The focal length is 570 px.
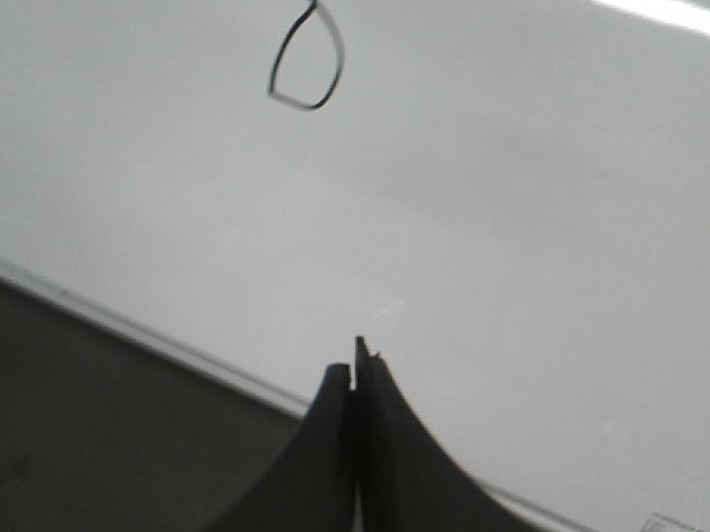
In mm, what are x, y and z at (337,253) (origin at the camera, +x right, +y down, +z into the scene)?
(-13, -9, 415)

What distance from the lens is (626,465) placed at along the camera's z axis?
1.359 ft

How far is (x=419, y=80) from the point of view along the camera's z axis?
1.150 feet

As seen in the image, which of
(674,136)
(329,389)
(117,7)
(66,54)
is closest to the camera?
(329,389)

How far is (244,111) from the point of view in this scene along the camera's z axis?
392 millimetres

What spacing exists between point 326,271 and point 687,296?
9.28 inches

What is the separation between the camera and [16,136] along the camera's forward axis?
455mm

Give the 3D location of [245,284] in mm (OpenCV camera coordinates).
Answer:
(-87, 15, 452)

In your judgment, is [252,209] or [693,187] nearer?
[693,187]

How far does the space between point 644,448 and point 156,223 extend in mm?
396

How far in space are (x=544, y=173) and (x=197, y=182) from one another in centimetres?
24.6

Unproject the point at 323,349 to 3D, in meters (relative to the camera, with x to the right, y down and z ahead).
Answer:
(-0.025, 0.066, 0.455)

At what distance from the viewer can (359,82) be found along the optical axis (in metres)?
0.362

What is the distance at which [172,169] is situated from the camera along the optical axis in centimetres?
42.6

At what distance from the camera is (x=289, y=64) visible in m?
0.371

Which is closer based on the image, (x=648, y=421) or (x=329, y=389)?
(x=329, y=389)

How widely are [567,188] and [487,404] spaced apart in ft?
0.566

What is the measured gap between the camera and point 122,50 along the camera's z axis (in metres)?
0.399

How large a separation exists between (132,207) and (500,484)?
0.364 metres

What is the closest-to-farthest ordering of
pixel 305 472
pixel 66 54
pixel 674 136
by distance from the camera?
pixel 305 472 → pixel 674 136 → pixel 66 54

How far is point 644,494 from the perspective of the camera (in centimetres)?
42.0

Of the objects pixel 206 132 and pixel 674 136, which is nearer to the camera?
pixel 674 136

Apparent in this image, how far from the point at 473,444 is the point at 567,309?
0.138 m
